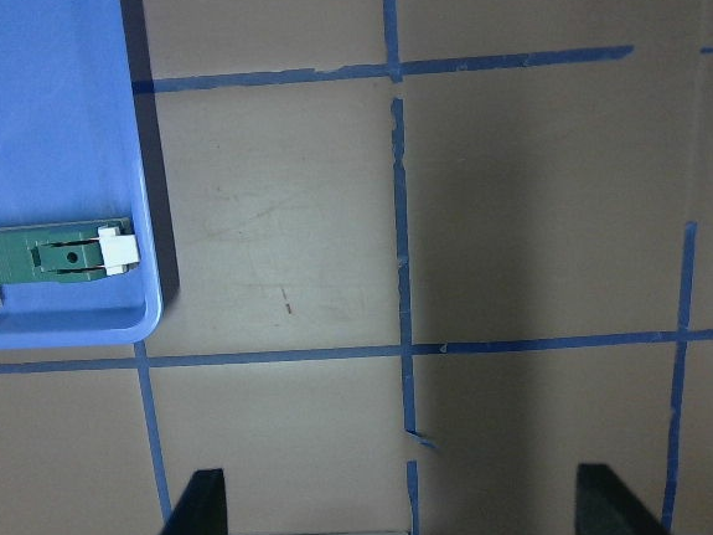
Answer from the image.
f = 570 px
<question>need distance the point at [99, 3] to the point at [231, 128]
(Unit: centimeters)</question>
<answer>13.6 centimeters</answer>
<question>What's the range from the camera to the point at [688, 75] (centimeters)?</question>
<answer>44.8 centimeters</answer>
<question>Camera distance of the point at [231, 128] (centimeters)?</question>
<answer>46.7 centimeters</answer>
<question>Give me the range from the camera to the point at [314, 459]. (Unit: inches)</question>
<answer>21.4 inches</answer>
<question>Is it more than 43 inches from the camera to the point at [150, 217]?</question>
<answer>no</answer>
